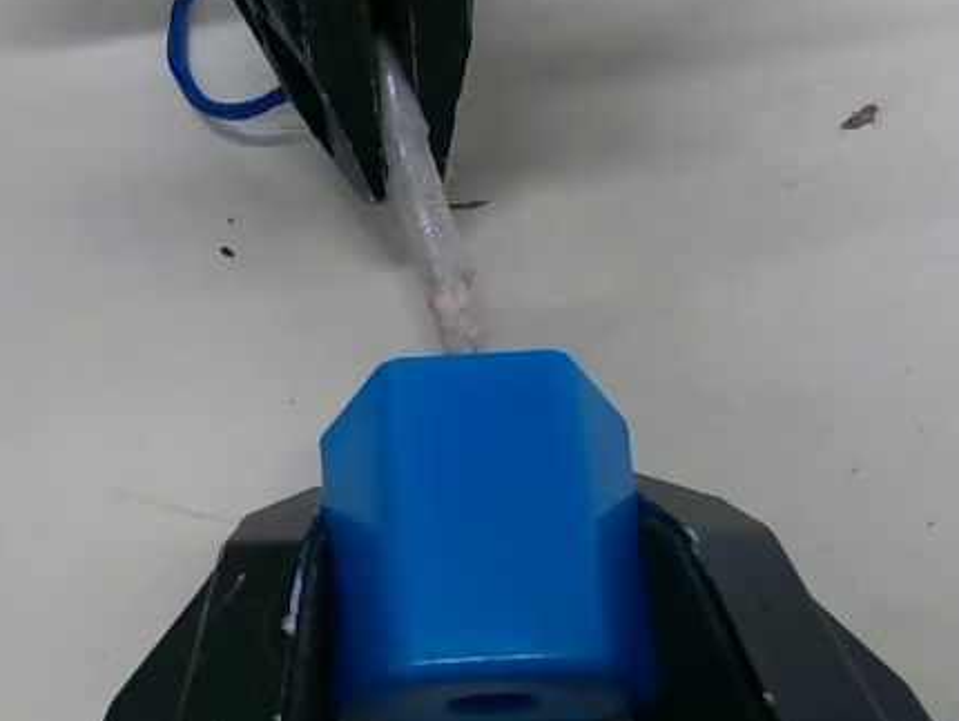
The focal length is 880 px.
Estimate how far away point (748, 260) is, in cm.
11.8
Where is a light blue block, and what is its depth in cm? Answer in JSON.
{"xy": [480, 483], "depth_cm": 7.5}
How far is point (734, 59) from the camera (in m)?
0.138
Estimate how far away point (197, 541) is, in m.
0.101
